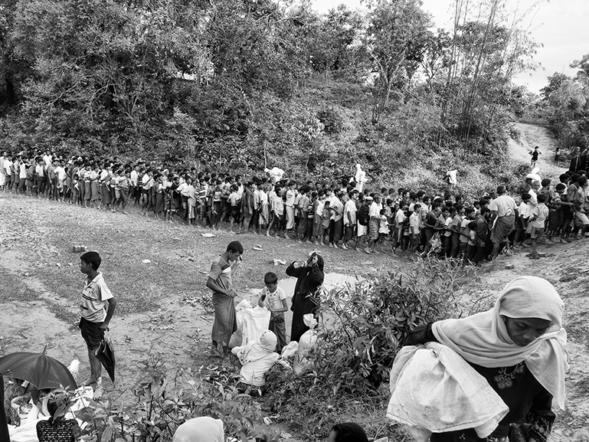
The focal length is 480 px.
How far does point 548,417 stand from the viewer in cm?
236

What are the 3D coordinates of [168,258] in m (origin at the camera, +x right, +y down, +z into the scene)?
(-2.66, 0.79, 9.89)

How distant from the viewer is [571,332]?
5.39 m

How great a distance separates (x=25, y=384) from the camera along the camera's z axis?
14.5ft

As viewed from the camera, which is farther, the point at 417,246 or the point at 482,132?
the point at 482,132

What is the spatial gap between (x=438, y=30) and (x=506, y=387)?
22.1m

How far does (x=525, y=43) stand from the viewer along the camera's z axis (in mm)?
18998

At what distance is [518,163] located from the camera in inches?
797

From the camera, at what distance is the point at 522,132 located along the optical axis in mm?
23539

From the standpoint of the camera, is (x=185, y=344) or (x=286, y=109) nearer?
(x=185, y=344)

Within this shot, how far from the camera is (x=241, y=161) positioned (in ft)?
61.6

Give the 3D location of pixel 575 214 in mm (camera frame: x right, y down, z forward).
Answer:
(5692, -137, 9879)

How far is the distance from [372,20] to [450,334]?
21298mm

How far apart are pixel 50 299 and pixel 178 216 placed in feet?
23.1

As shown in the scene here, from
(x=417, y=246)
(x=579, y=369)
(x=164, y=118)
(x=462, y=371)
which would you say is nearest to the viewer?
(x=462, y=371)

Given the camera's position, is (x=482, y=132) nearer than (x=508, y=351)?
No

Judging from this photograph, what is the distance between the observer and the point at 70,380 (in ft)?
13.6

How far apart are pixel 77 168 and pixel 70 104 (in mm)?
6080

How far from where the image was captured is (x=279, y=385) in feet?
16.4

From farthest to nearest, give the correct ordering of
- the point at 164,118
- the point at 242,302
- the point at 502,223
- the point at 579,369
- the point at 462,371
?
1. the point at 164,118
2. the point at 502,223
3. the point at 242,302
4. the point at 579,369
5. the point at 462,371

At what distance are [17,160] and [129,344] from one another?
12.8m

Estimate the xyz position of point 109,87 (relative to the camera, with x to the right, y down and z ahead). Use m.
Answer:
(-8.02, -5.79, 20.40)

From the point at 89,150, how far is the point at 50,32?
4544mm
